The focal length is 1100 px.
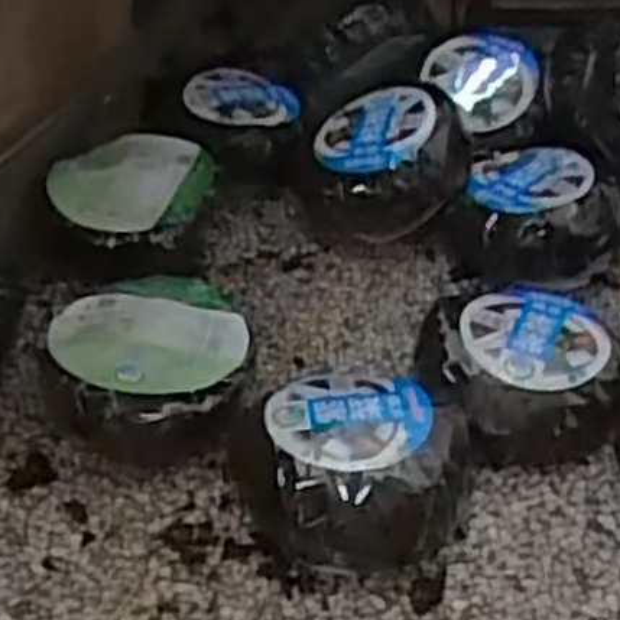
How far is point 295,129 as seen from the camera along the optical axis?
3.606 feet

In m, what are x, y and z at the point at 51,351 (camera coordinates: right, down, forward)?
(-0.192, 0.031, 0.822)

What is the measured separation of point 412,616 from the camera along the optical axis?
740 millimetres

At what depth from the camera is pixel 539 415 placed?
833 millimetres

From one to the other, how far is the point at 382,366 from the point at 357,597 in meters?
0.233

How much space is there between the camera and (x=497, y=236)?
3.249 feet

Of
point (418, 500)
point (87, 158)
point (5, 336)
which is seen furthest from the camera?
point (87, 158)

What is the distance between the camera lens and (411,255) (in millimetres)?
1042

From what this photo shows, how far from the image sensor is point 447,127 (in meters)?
1.021

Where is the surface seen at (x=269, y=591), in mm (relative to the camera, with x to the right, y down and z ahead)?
(-28, 196, 754)

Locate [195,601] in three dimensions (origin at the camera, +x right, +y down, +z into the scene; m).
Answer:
(-0.079, 0.201, 0.748)

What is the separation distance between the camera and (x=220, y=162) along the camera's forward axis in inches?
40.10

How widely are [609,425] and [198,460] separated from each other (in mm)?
320

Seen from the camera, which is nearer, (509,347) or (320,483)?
(320,483)

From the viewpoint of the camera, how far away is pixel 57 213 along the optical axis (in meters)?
0.951

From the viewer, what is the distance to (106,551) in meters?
0.777

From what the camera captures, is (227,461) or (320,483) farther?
(227,461)

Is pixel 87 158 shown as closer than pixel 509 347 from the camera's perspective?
No

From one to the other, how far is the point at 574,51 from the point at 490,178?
0.537 feet

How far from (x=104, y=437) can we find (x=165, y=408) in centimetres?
5.2

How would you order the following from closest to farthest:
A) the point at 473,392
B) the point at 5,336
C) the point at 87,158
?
the point at 473,392 → the point at 5,336 → the point at 87,158

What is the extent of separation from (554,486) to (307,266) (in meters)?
0.320

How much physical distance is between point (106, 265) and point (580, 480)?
1.459ft
